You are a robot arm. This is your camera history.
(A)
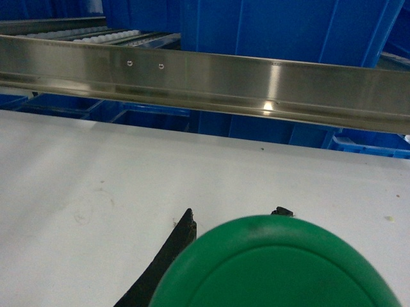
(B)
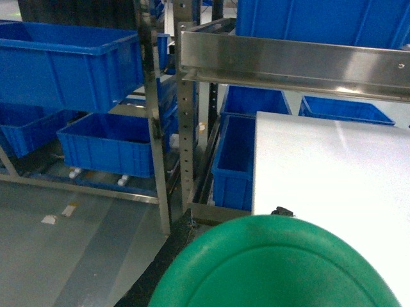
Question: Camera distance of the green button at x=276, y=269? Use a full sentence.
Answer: The green button at x=276, y=269 appears at a camera distance of 3.3 inches.

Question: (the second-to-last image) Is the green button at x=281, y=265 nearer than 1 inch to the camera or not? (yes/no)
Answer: no

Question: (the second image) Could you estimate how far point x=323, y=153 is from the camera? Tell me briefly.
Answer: Point x=323, y=153 has a depth from the camera of 21.0 inches.

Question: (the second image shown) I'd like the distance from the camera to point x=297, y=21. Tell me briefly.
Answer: The photo places point x=297, y=21 at a depth of 19.4 inches.

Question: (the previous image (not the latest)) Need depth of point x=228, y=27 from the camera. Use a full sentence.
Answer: Relative to the camera, point x=228, y=27 sits at a depth of 15.9 inches.

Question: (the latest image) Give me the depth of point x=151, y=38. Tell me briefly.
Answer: The range from the camera to point x=151, y=38 is 25.5 inches.

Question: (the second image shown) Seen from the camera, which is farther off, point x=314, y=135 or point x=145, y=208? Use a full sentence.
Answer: Comparing point x=314, y=135 with point x=145, y=208, the object at greater depth is point x=145, y=208.

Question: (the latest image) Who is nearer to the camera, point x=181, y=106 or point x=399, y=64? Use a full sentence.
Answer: Measured from the camera, the closer of point x=181, y=106 and point x=399, y=64 is point x=399, y=64.

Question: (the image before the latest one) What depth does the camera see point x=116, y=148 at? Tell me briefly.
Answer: Point x=116, y=148 appears at a camera distance of 19.9 inches.

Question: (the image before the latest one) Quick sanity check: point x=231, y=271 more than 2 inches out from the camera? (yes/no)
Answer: yes

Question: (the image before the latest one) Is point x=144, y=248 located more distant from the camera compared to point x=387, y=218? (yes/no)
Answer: no

